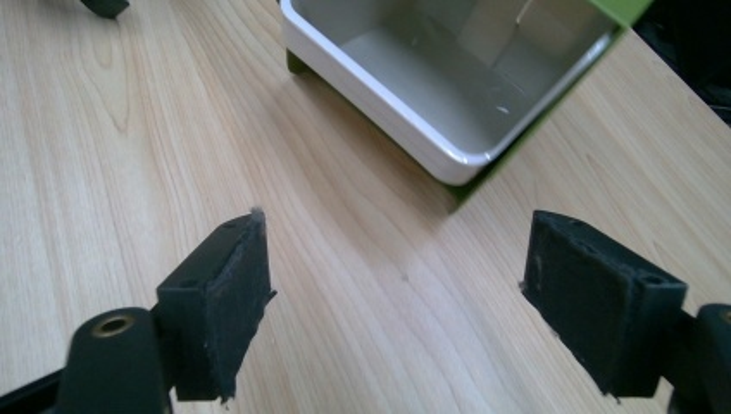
camera to pixel (287, 71) distance pls
Report lengths in inches. 10.0 inches
Is pixel (312, 363) or the drawer seen at (431, 78) the nearer one? Pixel (312, 363)
Pixel (176, 344) nearer to the lens than pixel (337, 337)? Yep
Who's closer to the camera, pixel (128, 282) or pixel (530, 347)? Pixel (128, 282)
